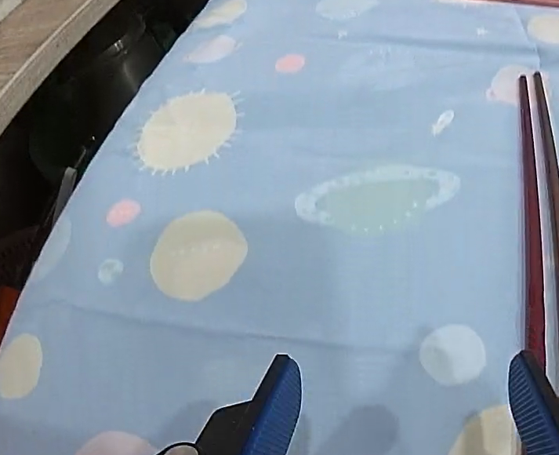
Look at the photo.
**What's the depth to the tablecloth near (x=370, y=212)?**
21.1 cm.

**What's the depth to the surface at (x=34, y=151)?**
58.5 cm.

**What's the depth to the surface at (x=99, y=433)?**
17.7 cm.

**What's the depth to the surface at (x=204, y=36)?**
34.3 cm.

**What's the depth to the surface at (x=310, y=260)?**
20.3 cm.

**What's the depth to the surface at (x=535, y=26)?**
27.6 cm.

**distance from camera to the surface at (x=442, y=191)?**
20.9 cm.

